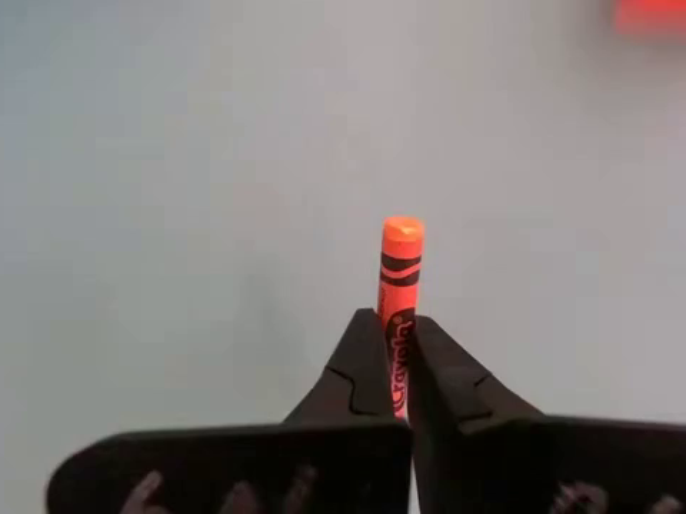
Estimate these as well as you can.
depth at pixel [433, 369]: 0.076 meters
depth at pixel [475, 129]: 0.173 meters
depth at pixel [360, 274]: 0.159 meters
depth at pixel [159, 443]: 0.036 meters
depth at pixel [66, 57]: 0.132 meters
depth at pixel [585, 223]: 0.189 meters
